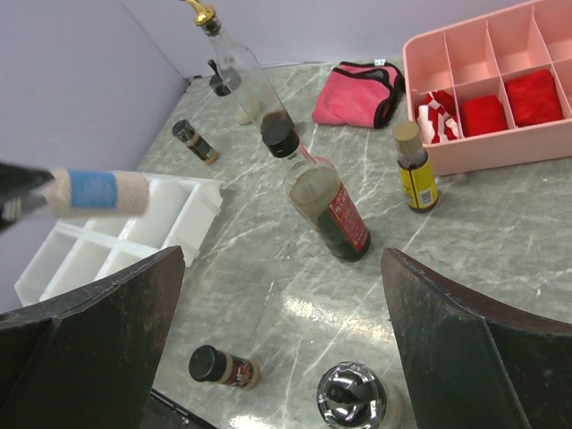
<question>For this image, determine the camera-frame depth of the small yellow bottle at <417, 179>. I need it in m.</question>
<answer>0.437 m.</answer>
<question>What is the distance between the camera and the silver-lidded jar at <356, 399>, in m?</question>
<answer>0.312 m.</answer>
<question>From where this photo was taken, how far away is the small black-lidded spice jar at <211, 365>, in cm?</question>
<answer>39.9 cm.</answer>
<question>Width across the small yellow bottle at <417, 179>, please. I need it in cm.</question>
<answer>3.5 cm.</answer>
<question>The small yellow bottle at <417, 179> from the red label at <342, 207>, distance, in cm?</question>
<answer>10.9 cm.</answer>
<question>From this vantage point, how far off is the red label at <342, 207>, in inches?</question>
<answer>16.0 in.</answer>
